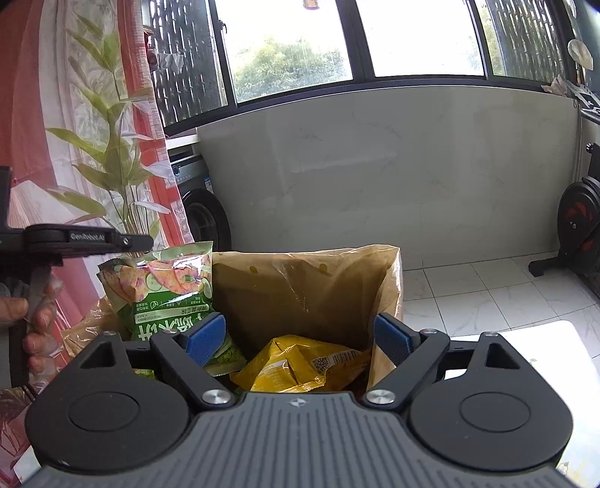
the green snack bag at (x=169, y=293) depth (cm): 24.9
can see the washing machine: YES.
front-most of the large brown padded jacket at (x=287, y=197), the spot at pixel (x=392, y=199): No large brown padded jacket in view.
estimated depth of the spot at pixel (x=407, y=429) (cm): 4.5
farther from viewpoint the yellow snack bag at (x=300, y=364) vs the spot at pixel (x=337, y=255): spot at pixel (x=337, y=255)
